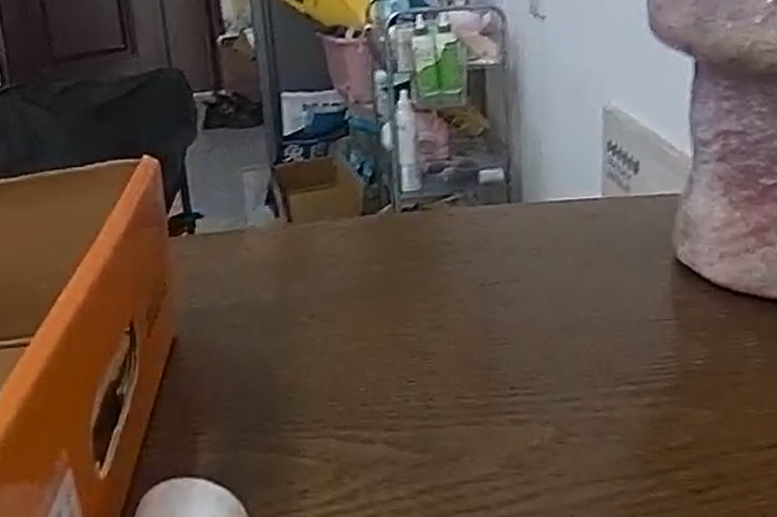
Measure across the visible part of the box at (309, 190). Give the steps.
True span ≈ 19.4 cm
Edges: (279, 195), (360, 184)
Apparent span = √((360 − 279)² + (195 − 184)²) = 82 px
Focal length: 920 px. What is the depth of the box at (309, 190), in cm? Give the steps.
Distance from the camera = focal length × true span / apparent span = 920 × 19.4 / 82 = 217.7 cm
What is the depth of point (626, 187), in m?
1.216
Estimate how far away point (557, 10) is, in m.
1.452
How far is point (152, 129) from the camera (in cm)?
146.6
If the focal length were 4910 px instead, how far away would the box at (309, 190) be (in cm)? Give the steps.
Distance from the camera = focal length × true span / apparent span = 4910 × 19.4 / 82 = 1161.6 cm
